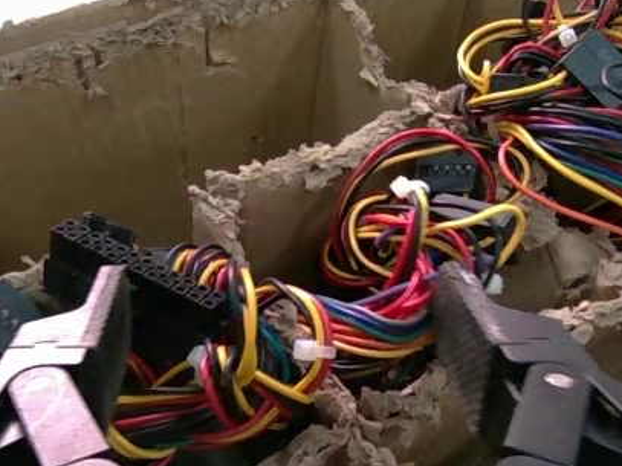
(1) Which of pixel x=286, y=373 and pixel x=358, y=274 is at the greater distance from the camera?
[A] pixel x=286, y=373
[B] pixel x=358, y=274
Solution: B
(2) Which of pixel x=240, y=182 and pixel x=150, y=309 is at the greater distance from the camera?
[A] pixel x=240, y=182
[B] pixel x=150, y=309
Solution: A
(3) Which of pixel x=217, y=188 and pixel x=54, y=219 is at the greater distance from the camera?
[A] pixel x=217, y=188
[B] pixel x=54, y=219
Solution: B
